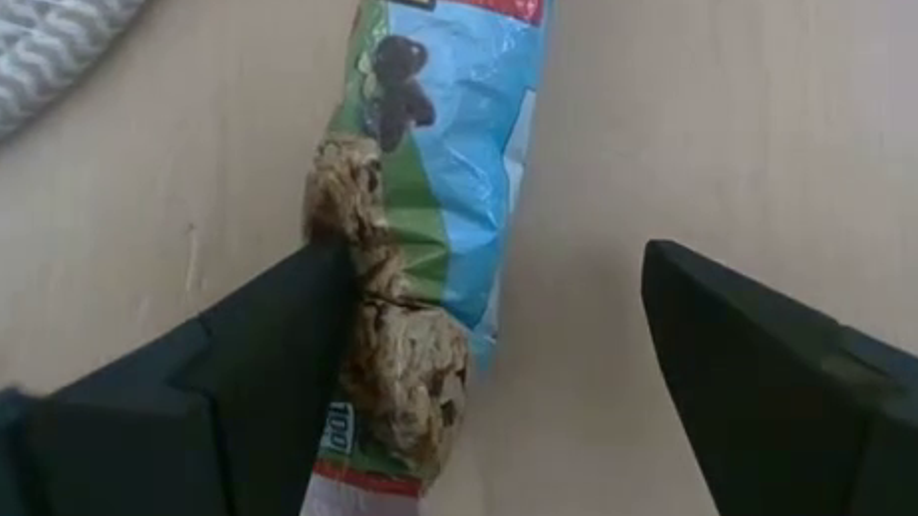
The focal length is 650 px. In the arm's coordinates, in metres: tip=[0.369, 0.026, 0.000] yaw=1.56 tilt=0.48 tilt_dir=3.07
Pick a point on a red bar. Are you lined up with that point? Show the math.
Red bar: pixel (441, 152)
Spot straight below the gripper: (502, 280)
Gap right in the picture ≈ -0.011 m
Gap up in the picture ≈ 0.020 m
Picture right, in the arm's axes = (cos(yaw), sin(yaw)) = (cos(1.56), sin(1.56)) = (0.011, 1.000)
Picture up, in the arm's axes = (-sin(yaw), cos(yaw)) = (-1.000, 0.011)
Move = gap right × picture right + gap up × picture up = -0.011 × (0.011, 1.000) + 0.020 × (-1.000, 0.011) = (-0.020, -0.011) m
Target = tip + move = (0.369, 0.026) + (-0.020, -0.011) = (0.349, 0.015) m
Length of the move = √((-0.020)² + (-0.011)²) = 0.023 m
Lined up (within 0.02 m)? 0.023 ≥ 0.02, so no
